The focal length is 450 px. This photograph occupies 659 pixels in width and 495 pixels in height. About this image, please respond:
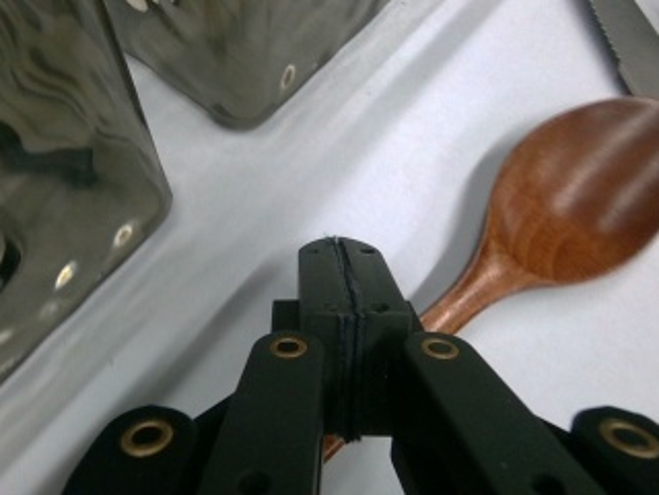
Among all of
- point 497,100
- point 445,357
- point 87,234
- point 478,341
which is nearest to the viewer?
point 445,357

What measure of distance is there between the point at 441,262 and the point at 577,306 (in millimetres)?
38

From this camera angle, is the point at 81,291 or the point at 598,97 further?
the point at 598,97

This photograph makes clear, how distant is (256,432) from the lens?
53mm

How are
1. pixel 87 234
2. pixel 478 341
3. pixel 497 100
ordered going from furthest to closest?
pixel 497 100, pixel 478 341, pixel 87 234

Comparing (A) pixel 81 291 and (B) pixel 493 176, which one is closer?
(A) pixel 81 291

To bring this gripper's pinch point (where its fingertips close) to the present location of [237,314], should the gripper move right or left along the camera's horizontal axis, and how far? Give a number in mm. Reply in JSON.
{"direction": "left", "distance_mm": 24}

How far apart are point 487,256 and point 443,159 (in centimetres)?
3.5

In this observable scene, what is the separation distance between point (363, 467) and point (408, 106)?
104mm

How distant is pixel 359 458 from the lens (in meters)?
0.099

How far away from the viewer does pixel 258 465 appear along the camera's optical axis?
4.8 cm

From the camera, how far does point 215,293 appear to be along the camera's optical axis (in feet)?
0.369

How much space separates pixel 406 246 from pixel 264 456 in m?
0.084

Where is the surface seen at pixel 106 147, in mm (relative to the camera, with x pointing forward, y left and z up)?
(79, 41, 18)

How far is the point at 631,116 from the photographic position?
0.131m

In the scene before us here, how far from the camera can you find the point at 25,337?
0.310 feet

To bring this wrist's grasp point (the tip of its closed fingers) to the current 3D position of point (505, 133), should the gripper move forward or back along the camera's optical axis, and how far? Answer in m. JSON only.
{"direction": "forward", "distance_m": 0.030}

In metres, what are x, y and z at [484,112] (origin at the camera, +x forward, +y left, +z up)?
(0.146, -0.049, 0.043)

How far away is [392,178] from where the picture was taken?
13.2 cm

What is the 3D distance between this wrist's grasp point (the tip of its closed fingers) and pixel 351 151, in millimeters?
41

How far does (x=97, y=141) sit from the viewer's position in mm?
76

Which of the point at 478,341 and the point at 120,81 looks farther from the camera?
the point at 478,341

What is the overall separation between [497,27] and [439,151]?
0.193 ft

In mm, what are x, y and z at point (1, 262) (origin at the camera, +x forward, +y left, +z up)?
(74, 57, -3)

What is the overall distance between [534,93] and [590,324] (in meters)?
0.076

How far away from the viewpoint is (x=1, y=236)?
7.0 cm

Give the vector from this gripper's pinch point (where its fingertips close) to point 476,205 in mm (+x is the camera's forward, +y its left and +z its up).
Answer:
(19, -41, 20)
